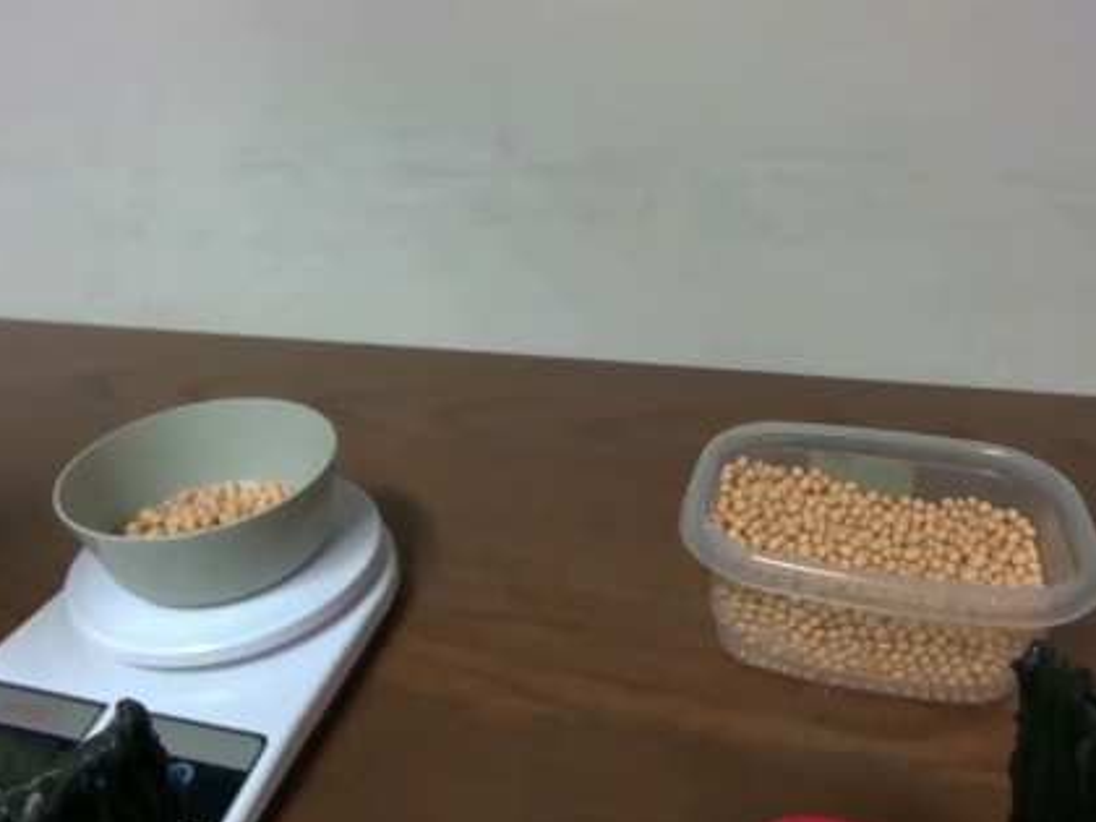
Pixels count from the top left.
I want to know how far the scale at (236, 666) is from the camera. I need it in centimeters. Seen from the camera, the scale at (236, 666) lies at a depth of 34.9 centimeters.
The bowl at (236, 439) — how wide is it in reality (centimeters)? The physical width of the bowl at (236, 439) comes out to 11.3 centimeters.
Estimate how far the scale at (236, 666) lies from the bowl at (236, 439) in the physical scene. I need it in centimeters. Straight-line distance, the bowl at (236, 439) to the scale at (236, 666): 12.5 centimeters.
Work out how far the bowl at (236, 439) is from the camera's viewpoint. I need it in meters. From the viewpoint of this photo, the bowl at (236, 439) is 0.423 meters away.
